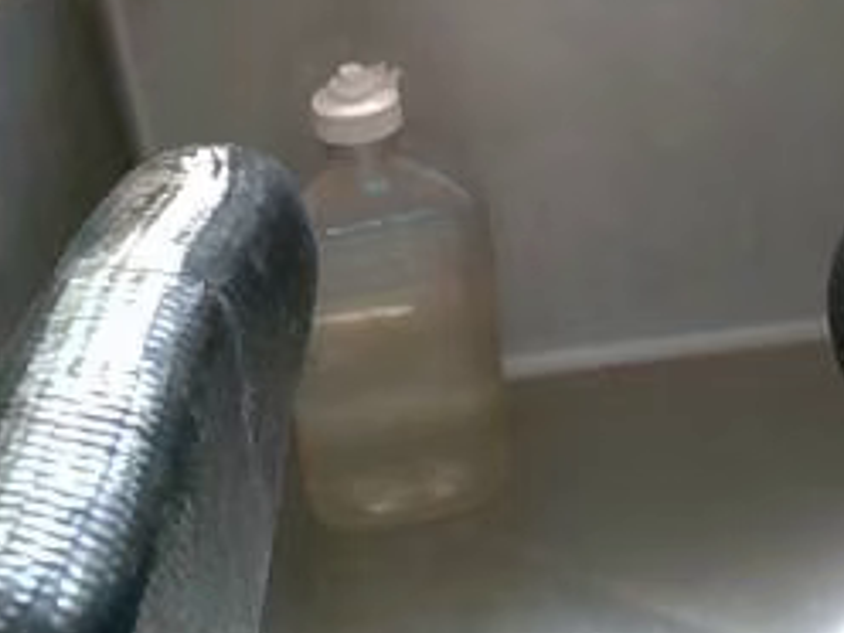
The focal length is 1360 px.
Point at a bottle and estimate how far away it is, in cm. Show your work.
Location: (389, 328)
Endpoints: (399, 73), (399, 522)
Size in pixels = 522 - 73 = 449 px
Actual size: about 17.0 cm
Distance from the camera = focal length * actual size / size in pixels = 1360 * 17.0 / 449 = 51.5 cm
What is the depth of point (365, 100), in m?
0.447
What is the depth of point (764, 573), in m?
0.476
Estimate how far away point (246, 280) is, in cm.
8.0
